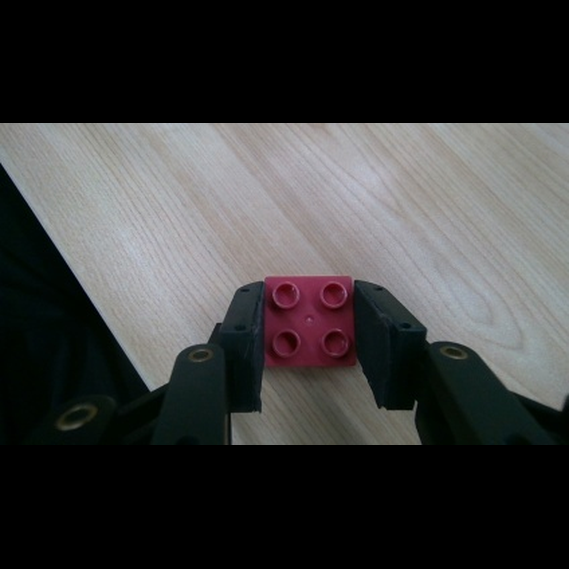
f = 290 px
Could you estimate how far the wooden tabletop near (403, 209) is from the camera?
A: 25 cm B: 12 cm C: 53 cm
B: 12 cm
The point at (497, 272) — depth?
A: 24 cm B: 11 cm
B: 11 cm
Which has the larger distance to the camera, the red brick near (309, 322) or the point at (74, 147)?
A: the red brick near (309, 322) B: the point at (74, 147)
B: the point at (74, 147)
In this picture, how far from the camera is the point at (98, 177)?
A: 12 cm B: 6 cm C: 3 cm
A: 12 cm
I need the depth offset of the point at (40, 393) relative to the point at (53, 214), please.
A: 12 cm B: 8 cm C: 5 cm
B: 8 cm
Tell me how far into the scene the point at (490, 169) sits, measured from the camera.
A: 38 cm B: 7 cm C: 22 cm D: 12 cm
D: 12 cm
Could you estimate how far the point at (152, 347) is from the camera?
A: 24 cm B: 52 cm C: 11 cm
C: 11 cm
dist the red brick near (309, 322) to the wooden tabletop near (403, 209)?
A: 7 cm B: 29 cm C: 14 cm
A: 7 cm
